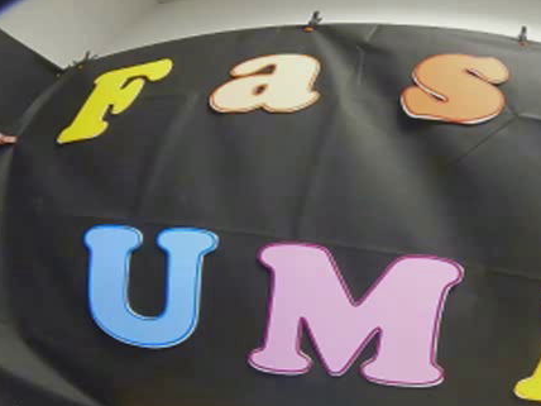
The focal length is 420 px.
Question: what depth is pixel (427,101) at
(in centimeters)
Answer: Its depth is about 68.2 centimeters.

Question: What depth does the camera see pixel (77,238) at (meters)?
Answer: Looks like 0.828 meters.

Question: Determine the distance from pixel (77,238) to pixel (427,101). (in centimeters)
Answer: It comes to 76.7 centimeters.

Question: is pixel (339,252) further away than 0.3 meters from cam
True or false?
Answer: true

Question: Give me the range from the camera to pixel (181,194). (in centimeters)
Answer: I'd estimate 82.6 centimeters.

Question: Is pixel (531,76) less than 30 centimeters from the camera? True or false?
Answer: false

